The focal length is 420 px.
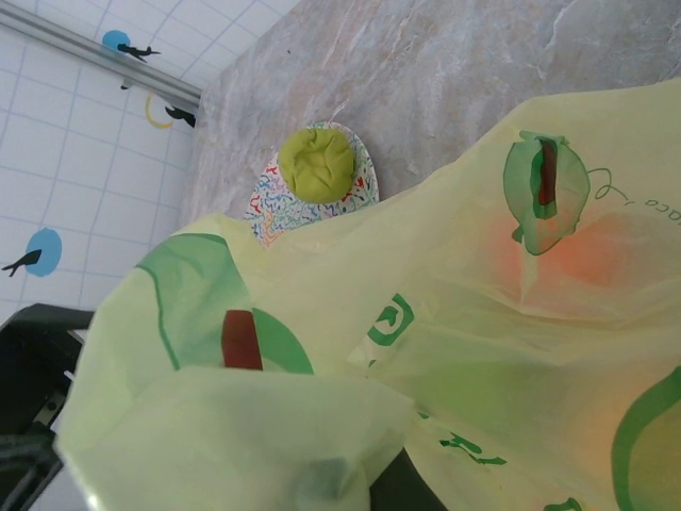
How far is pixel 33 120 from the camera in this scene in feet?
2.32

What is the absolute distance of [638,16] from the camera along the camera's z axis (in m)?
0.22

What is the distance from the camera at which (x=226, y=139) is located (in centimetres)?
67.2

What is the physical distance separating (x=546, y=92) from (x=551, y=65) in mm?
17

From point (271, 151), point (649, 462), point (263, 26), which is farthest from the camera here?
point (263, 26)

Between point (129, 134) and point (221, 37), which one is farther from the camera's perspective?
point (129, 134)

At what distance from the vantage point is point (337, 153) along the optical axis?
0.35 meters

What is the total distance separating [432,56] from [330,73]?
6.07 inches

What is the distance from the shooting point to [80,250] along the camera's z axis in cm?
74.4

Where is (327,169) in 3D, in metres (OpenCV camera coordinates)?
(-0.014, -0.072, 0.348)

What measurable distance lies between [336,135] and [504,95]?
137 millimetres

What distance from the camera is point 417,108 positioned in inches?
13.47

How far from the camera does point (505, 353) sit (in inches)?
8.08

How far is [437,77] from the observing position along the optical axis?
0.33 meters

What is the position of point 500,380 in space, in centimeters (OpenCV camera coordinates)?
(7.6, 6.1, 20.3)

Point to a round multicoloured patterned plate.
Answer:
(302, 216)

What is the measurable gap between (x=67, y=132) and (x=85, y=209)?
0.456 ft

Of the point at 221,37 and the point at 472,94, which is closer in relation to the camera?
the point at 472,94
